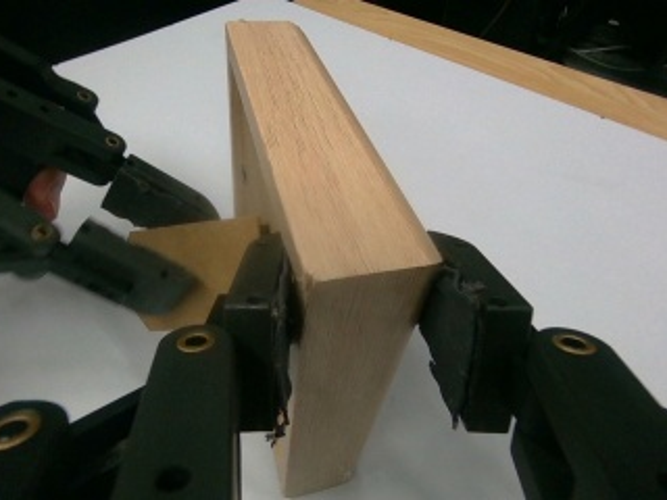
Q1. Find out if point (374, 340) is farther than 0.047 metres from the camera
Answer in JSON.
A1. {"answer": true}

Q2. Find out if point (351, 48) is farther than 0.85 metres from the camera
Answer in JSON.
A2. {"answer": false}

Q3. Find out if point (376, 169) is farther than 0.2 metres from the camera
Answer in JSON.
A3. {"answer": false}

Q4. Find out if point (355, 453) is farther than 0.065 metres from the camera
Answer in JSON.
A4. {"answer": true}

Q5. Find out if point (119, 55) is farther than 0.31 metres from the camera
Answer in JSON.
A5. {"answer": true}

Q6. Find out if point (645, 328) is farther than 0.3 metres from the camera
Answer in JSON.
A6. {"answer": false}

